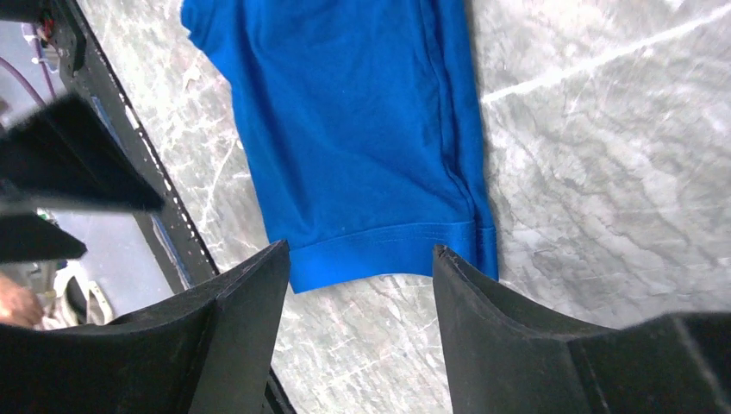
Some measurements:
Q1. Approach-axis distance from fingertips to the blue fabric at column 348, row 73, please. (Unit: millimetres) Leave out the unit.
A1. 109

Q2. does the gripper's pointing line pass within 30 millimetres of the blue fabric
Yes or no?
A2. Yes.

